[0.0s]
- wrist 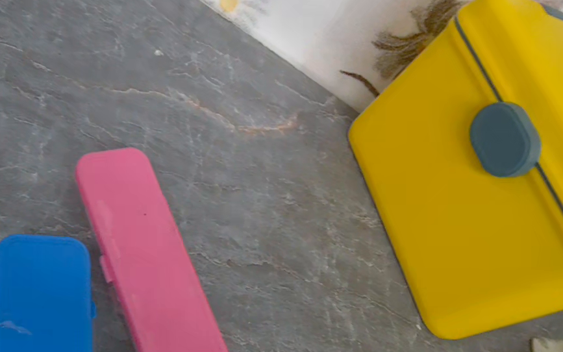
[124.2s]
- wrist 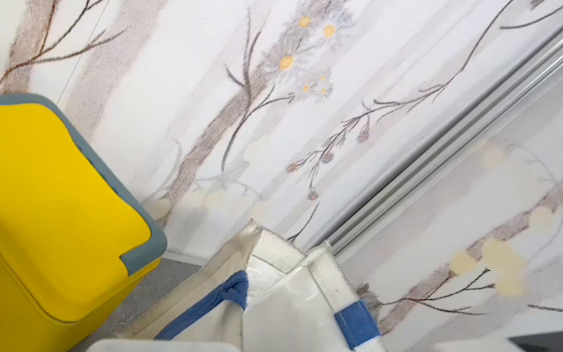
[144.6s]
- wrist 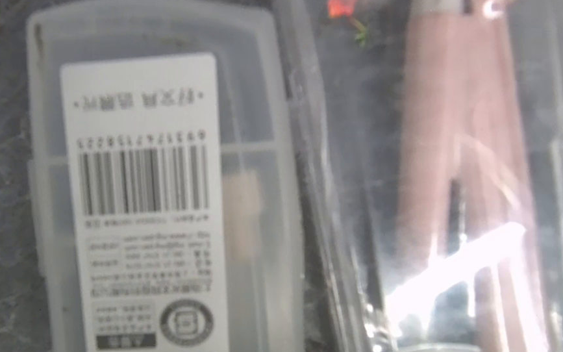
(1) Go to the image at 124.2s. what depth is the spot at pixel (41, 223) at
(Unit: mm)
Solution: Somewhere near 307 mm.
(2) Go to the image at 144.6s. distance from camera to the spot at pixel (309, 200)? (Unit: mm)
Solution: I'd say 88 mm.
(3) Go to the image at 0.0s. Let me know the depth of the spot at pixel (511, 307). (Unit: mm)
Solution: Roughly 325 mm from the viewpoint.
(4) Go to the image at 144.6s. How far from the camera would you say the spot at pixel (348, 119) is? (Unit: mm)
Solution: That's 88 mm.
